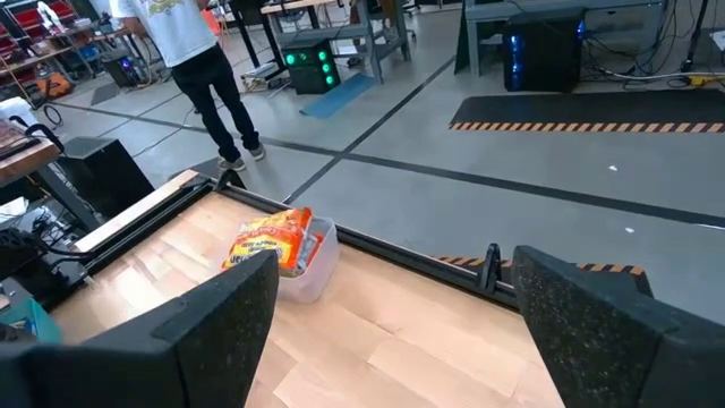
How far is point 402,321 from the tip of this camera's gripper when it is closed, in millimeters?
403

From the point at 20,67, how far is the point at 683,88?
7.712 metres

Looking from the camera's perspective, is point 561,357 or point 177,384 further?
point 561,357

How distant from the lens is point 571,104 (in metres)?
2.448

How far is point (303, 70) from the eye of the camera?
150.42 inches

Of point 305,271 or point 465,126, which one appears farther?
point 465,126

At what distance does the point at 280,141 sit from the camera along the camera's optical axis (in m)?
3.191

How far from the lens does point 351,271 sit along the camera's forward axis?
577mm

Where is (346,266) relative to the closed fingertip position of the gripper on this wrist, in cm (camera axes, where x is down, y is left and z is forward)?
(8.4, 3.3, 47.7)

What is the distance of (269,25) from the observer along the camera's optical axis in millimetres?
4284

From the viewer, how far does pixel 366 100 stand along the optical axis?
3.429m

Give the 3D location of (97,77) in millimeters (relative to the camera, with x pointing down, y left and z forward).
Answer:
(-2219, 4653, 6465)

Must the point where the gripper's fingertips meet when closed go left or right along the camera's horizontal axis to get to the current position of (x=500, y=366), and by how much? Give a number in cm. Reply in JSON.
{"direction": "right", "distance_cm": 14.6}

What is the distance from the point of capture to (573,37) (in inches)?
94.31

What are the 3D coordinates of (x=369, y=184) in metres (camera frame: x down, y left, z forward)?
(-0.117, -0.063, 2.332)

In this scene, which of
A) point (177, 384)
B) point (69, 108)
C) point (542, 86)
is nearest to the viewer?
point (177, 384)

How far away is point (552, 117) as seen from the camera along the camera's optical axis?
238.6cm

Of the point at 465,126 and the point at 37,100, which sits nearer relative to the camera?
the point at 465,126

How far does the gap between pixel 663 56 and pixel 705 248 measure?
1.837 metres

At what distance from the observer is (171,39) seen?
7.034 feet

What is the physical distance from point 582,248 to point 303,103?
2.947 m

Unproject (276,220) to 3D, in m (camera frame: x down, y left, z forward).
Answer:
(0.028, 0.130, 0.577)

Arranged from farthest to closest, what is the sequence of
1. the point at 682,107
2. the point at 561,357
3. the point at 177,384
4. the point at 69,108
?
the point at 69,108 > the point at 682,107 > the point at 561,357 > the point at 177,384

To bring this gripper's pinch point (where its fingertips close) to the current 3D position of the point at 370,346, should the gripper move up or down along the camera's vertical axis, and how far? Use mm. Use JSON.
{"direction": "down", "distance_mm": 164}

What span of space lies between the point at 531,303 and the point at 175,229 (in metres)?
0.848

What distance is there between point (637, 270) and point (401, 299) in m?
1.343

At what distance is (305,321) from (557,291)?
484 mm
